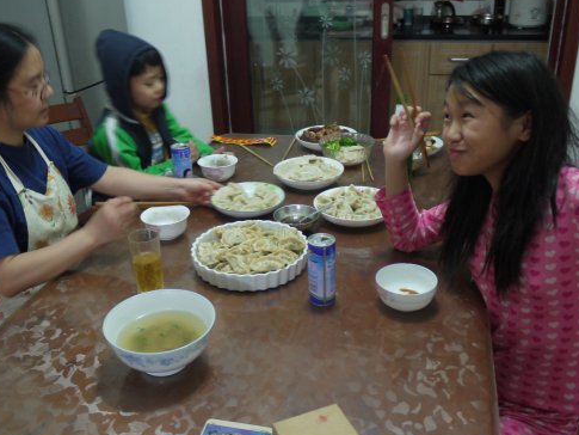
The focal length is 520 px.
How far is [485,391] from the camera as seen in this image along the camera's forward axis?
83cm

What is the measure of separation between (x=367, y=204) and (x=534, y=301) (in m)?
0.52

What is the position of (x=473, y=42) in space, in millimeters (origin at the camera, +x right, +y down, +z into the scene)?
(1379, -1313, 3903)

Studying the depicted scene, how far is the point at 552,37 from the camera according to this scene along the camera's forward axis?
126 inches

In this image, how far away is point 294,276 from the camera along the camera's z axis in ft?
3.84

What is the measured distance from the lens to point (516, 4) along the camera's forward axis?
12.9 ft

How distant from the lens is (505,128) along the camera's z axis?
1.03 metres

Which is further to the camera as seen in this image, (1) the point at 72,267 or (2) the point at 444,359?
(1) the point at 72,267

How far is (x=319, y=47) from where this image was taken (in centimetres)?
355

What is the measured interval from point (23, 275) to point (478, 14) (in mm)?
4169

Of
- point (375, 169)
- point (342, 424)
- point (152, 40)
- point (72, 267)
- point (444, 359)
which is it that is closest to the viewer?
point (342, 424)

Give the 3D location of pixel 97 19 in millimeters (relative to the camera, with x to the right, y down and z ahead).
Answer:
(-1108, -1138, 2974)

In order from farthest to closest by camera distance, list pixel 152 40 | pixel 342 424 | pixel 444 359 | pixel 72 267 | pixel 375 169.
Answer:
1. pixel 152 40
2. pixel 375 169
3. pixel 72 267
4. pixel 444 359
5. pixel 342 424

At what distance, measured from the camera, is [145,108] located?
1.92 m

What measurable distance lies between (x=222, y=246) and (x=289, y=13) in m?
2.65

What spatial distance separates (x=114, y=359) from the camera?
94 centimetres

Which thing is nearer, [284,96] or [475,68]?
[475,68]

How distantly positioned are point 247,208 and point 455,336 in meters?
0.71

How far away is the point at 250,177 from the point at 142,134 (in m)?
0.50

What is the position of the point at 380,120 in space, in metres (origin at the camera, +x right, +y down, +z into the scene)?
(0.64, -0.68, 3.65)

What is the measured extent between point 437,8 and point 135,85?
130 inches

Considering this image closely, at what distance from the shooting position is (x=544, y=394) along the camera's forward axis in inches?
45.0

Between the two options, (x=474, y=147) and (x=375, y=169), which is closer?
(x=474, y=147)
